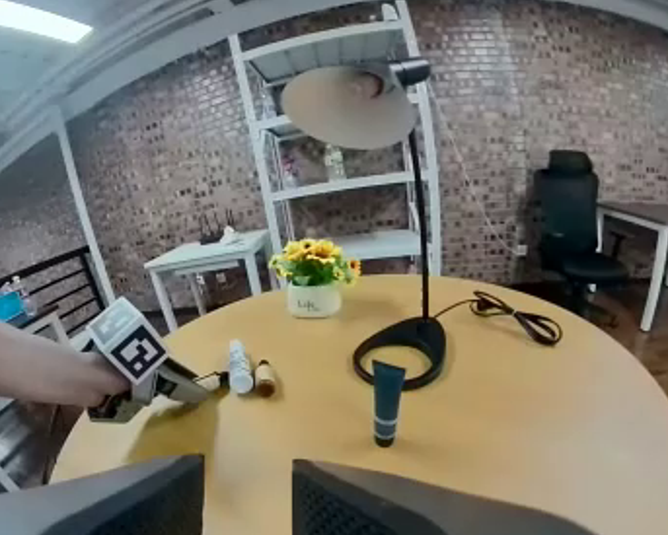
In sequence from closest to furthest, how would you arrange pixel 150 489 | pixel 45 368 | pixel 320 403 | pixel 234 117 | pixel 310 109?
pixel 150 489 → pixel 45 368 → pixel 310 109 → pixel 320 403 → pixel 234 117

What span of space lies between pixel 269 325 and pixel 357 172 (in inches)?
74.94

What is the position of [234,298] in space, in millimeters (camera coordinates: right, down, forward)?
(-926, 283, 2640)

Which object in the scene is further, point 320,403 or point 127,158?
point 127,158

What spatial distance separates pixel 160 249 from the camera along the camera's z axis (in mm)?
2565

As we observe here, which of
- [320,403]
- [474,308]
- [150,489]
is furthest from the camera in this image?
[474,308]

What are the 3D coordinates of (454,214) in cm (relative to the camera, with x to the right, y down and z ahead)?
(96.2, -42.2, 237.8)

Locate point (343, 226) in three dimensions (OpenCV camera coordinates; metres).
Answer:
(0.083, -0.332, 2.440)

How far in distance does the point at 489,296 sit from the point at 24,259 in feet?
16.039

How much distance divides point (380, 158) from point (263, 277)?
1.302 meters

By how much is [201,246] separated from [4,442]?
204.6 cm

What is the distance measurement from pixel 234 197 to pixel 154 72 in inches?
55.75

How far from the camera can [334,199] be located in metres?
2.389

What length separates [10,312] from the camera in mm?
995

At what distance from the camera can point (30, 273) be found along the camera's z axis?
5.798 feet

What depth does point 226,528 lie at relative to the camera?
21.4 cm

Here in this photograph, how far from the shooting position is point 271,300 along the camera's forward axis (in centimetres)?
82.4

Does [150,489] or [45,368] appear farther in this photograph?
[45,368]

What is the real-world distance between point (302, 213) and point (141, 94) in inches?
74.45

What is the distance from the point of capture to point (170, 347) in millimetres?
604

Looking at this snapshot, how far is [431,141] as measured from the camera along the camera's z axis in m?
1.658

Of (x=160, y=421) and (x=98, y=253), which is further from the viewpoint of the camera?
(x=98, y=253)

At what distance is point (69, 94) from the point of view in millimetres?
2083
